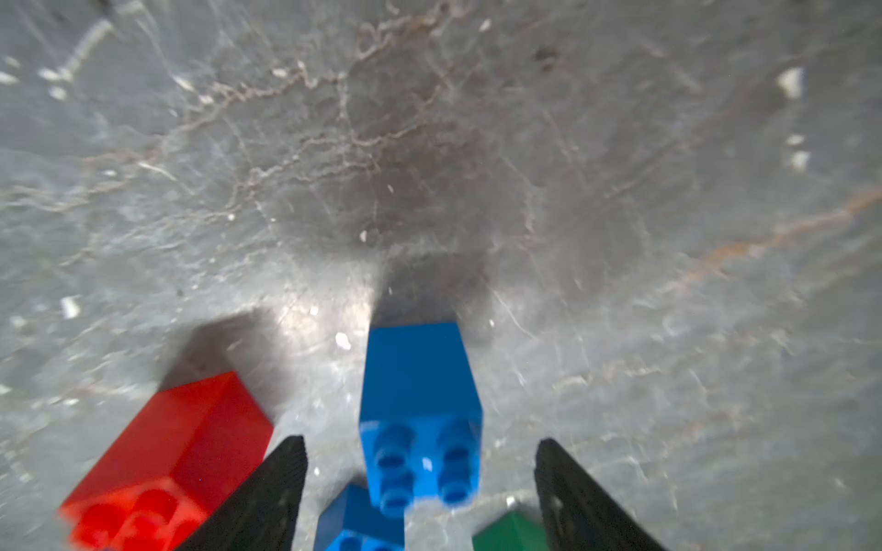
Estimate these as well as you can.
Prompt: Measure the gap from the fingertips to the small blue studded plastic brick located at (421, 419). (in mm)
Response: It measures 23 mm.

